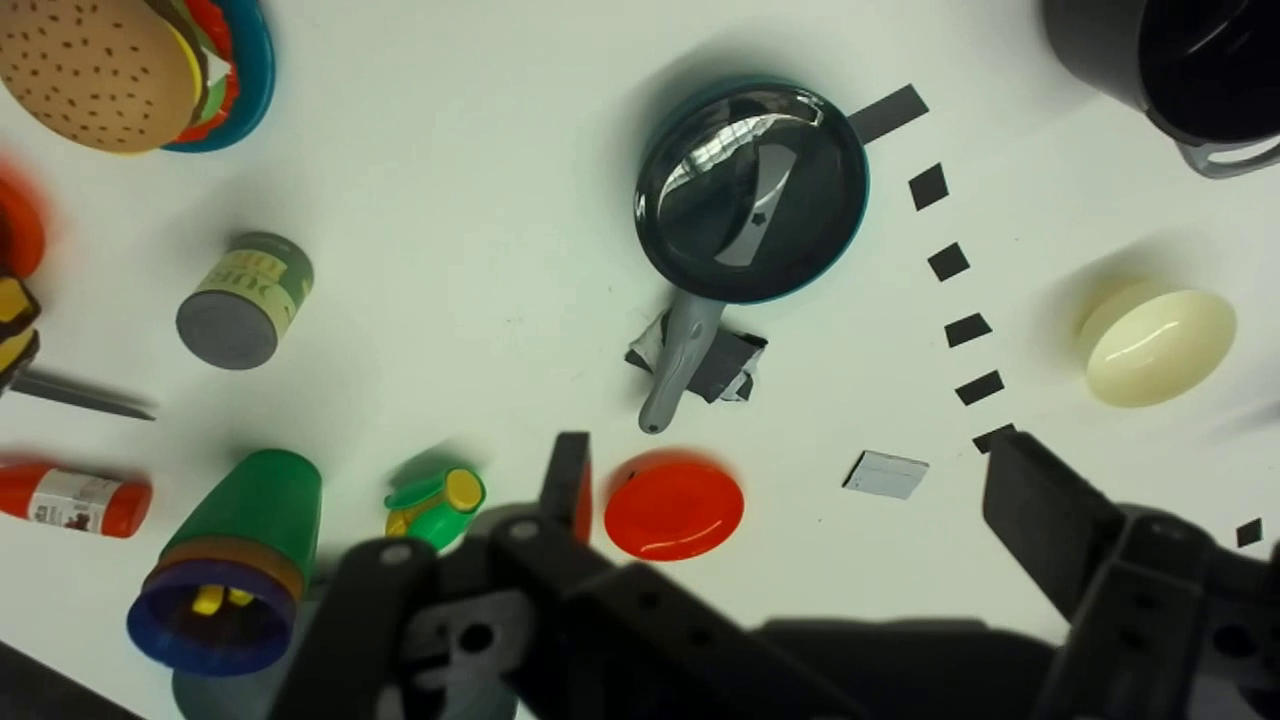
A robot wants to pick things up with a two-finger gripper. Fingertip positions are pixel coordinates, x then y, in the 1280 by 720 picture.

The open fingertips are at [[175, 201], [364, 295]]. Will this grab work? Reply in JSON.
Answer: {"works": false, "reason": "slips"}

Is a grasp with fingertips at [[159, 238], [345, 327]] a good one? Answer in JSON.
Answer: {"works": true}

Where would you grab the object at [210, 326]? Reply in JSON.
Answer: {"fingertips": [[184, 261], [310, 333]]}

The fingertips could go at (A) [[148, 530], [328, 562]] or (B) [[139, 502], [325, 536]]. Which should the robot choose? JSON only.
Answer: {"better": "A", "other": "slips"}

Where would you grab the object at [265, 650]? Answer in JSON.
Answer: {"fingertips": [[148, 546], [316, 592]]}

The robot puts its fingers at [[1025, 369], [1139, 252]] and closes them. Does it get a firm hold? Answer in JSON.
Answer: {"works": false, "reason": "slips"}

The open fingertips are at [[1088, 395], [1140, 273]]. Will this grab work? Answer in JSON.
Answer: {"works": true}

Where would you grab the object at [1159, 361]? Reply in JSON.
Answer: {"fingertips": [[1083, 387], [1189, 271]]}

